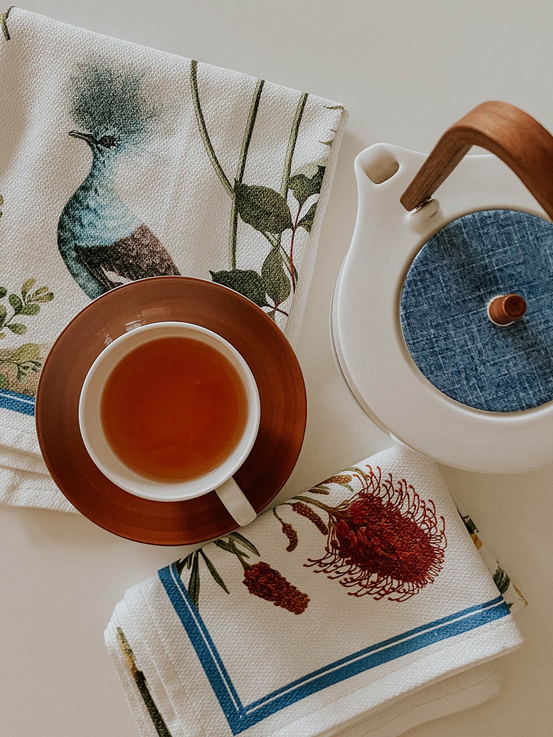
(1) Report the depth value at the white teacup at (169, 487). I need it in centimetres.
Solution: 39 centimetres
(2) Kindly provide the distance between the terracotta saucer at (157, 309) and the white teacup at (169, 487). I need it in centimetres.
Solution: 10 centimetres
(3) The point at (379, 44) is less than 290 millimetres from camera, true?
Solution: No
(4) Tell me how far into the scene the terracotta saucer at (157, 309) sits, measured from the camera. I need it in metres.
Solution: 0.40 metres
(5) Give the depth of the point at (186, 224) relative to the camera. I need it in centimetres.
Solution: 43 centimetres
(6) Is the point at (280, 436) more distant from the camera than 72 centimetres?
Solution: No
